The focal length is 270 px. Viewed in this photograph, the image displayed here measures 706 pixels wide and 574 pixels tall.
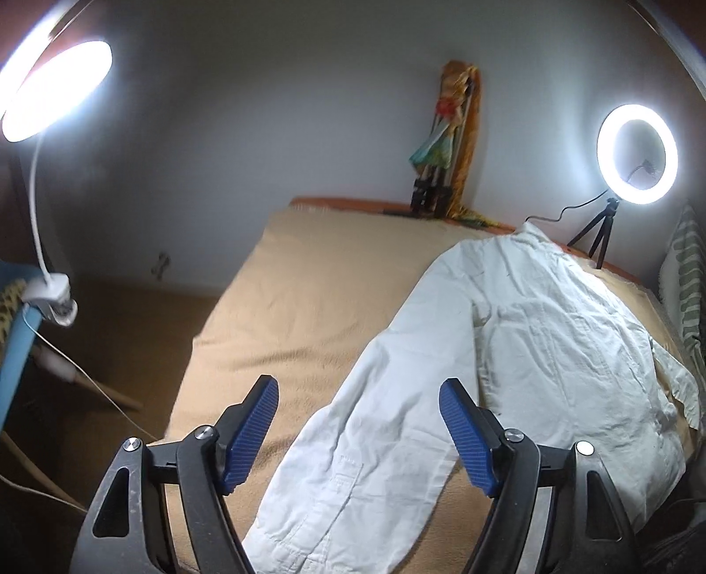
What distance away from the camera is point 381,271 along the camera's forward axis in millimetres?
360

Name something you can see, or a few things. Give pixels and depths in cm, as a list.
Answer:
- tan blanket [300,287]: 32.4 cm

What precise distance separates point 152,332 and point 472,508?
0.879 m

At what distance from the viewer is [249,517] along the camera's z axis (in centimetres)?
14.3

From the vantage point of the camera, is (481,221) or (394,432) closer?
(394,432)

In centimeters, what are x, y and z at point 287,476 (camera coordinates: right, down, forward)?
(-5.2, 13.0, 17.2)

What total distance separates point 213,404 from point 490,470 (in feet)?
0.739

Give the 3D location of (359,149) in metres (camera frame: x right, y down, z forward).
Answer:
(0.008, -0.312, 0.481)

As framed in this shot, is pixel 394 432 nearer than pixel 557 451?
No

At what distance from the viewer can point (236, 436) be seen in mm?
69

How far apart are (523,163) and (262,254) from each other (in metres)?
0.567

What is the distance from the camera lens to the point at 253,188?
55.0cm

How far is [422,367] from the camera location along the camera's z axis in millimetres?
229

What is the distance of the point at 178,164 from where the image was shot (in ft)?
1.620

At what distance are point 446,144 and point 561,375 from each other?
41.2 centimetres

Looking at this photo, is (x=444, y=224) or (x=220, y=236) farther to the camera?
(x=220, y=236)

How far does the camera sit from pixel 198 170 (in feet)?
1.675

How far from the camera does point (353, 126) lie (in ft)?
1.468
